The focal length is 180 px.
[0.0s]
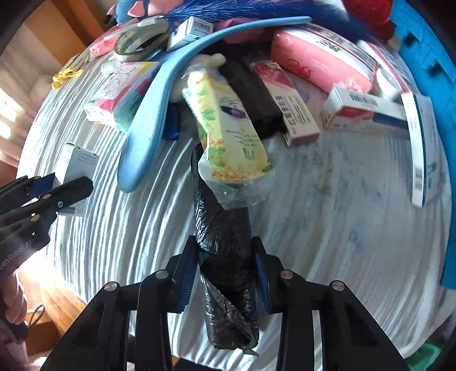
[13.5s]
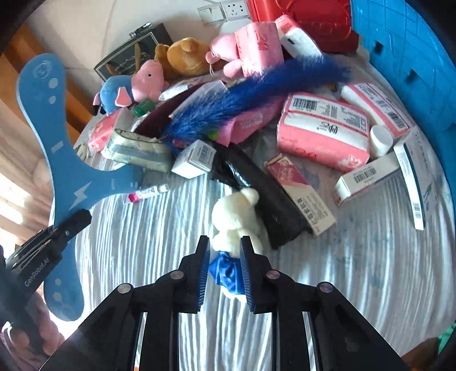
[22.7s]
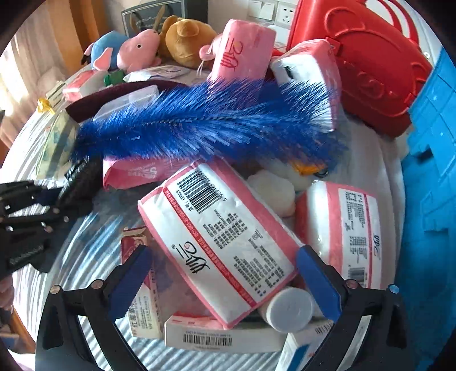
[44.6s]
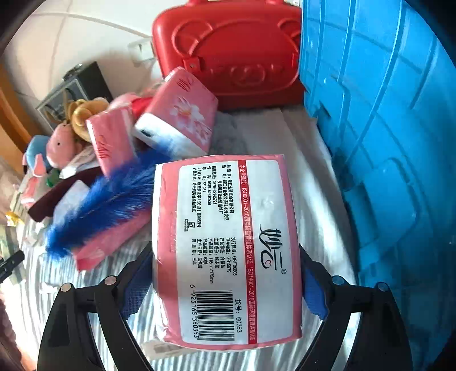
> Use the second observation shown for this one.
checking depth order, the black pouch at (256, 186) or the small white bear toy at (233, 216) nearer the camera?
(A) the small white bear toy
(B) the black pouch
(A) the small white bear toy
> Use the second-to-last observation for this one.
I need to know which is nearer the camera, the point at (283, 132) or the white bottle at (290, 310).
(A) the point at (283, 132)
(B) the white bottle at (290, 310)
(B) the white bottle at (290, 310)
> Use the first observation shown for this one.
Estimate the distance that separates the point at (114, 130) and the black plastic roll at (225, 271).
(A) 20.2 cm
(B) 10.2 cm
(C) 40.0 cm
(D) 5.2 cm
(A) 20.2 cm
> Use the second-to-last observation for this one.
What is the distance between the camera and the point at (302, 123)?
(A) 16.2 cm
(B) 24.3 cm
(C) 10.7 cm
(C) 10.7 cm
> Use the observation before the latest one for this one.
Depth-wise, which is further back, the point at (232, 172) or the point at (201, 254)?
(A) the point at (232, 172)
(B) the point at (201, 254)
(A) the point at (232, 172)
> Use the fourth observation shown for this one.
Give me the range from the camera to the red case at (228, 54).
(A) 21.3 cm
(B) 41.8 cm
(A) 21.3 cm
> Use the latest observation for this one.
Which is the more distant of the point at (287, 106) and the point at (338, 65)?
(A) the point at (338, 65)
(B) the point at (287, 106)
(B) the point at (287, 106)
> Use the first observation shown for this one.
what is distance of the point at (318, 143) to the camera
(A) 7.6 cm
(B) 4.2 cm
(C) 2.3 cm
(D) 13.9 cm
(D) 13.9 cm
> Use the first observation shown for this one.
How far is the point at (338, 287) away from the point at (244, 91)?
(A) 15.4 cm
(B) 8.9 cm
(A) 15.4 cm
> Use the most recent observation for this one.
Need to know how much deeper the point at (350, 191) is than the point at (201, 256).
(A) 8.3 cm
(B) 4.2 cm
(A) 8.3 cm
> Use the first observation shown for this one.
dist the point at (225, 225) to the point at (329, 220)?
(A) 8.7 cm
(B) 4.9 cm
(A) 8.7 cm
